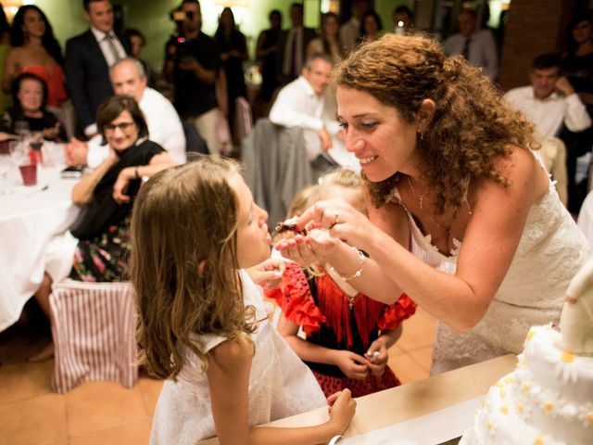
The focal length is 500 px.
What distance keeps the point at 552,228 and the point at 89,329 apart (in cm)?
208

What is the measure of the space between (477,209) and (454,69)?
1.08 feet

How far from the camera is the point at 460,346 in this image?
4.94ft

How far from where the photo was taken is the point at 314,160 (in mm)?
3760

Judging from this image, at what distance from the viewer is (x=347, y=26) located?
234 inches

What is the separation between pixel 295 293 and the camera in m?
1.56

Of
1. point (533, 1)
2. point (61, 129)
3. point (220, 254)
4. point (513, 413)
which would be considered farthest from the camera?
point (533, 1)

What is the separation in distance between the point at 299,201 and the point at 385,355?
2.07ft

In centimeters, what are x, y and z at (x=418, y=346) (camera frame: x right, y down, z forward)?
(70, 71, 289)

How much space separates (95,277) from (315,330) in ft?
4.35

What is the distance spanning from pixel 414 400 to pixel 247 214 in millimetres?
549

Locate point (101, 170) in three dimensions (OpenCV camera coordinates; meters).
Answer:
(-0.95, -0.26, 2.47)

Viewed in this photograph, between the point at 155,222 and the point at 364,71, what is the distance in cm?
54

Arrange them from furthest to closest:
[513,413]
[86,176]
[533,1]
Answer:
[533,1]
[86,176]
[513,413]

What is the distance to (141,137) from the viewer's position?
2562 mm

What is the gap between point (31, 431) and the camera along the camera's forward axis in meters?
2.19

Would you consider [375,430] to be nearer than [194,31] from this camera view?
Yes

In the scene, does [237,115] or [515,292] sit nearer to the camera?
[515,292]

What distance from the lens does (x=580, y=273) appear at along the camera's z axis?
24.0 inches

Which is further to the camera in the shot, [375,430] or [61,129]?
[61,129]

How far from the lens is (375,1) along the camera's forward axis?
703 centimetres

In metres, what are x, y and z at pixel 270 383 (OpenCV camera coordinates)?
(-0.06, 0.34, 1.08)

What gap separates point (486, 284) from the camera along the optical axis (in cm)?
107
